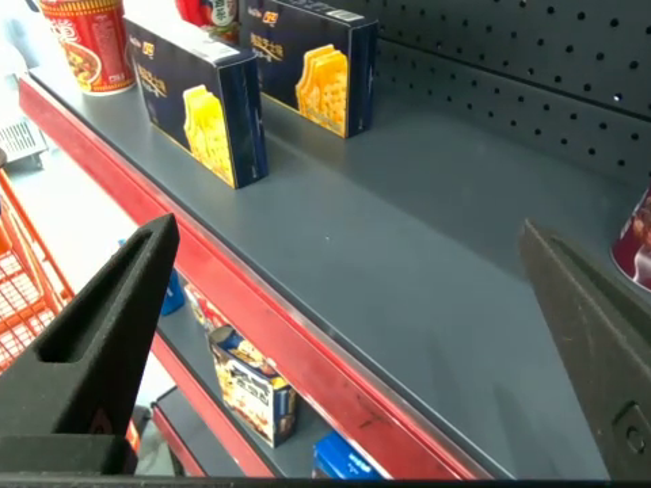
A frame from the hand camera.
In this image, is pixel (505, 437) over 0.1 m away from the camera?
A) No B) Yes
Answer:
B
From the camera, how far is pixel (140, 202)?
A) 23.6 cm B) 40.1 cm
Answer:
B
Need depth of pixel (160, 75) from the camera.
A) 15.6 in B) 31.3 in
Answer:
A
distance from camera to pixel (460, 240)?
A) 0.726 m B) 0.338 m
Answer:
B
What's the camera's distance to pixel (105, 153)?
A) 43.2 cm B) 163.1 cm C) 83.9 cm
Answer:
A
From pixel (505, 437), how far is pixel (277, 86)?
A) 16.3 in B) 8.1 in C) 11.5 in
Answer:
A
